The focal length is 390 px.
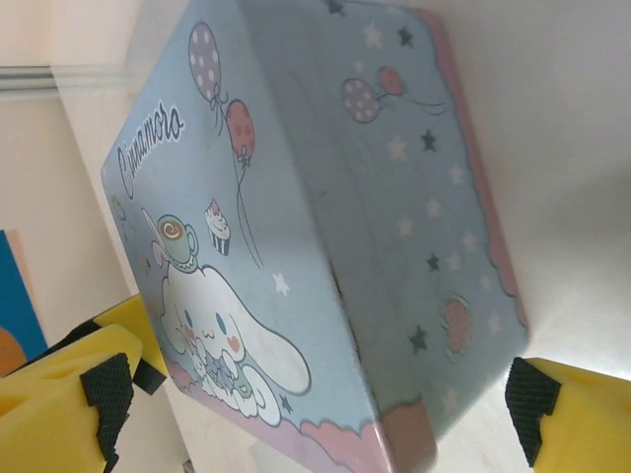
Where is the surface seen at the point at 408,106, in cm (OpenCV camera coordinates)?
(2.6, -3.5, 10.4)

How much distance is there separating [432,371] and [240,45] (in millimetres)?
85

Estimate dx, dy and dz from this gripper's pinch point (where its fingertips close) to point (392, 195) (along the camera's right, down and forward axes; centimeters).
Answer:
(1.8, -4.4, 0.0)

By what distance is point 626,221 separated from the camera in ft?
0.328

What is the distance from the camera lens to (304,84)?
8.1 centimetres

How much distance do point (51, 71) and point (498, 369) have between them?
0.795 meters

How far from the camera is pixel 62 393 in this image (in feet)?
0.235

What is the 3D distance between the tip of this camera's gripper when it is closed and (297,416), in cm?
2.4

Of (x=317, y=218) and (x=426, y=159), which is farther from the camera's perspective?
(x=426, y=159)

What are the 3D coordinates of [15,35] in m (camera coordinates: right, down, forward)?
(-0.425, -0.286, 0.549)

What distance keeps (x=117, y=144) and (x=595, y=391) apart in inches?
7.06

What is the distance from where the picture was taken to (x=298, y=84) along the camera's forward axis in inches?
3.16

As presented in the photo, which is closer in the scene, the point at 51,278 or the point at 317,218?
the point at 317,218

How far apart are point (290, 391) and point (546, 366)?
0.064 m

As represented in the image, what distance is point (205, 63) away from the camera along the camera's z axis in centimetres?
9.1

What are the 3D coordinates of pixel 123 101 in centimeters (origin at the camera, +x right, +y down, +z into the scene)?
(-18.7, -13.3, 37.8)

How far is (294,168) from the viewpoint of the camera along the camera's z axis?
0.078m

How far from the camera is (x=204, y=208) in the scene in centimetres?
11.6

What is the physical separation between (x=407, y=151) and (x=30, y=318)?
27.94 inches

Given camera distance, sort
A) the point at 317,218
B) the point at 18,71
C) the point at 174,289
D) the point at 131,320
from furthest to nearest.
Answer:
the point at 18,71 → the point at 131,320 → the point at 174,289 → the point at 317,218

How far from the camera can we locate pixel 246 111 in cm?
8.4

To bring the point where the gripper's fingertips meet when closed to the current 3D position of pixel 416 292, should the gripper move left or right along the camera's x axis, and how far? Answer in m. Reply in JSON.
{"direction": "right", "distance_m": 0.024}

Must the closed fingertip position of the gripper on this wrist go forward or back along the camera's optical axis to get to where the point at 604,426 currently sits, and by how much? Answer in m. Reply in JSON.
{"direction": "back", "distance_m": 0.030}

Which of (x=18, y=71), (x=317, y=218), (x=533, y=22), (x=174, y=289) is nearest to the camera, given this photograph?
(x=317, y=218)

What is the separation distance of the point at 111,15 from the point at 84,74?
15.7 centimetres

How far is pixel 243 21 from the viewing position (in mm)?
76
